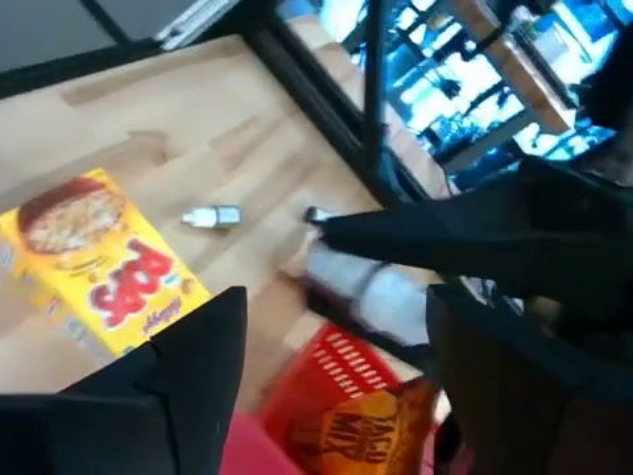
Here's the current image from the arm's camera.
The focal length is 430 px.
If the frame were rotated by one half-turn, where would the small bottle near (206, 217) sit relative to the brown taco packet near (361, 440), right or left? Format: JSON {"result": "right"}
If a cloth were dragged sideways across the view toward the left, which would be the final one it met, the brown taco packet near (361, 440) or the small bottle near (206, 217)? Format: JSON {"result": "the small bottle"}
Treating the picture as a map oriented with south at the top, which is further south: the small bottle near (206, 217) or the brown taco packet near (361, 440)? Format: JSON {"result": "the small bottle"}
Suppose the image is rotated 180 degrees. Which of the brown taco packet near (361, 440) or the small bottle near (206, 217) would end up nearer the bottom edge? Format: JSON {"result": "the small bottle"}
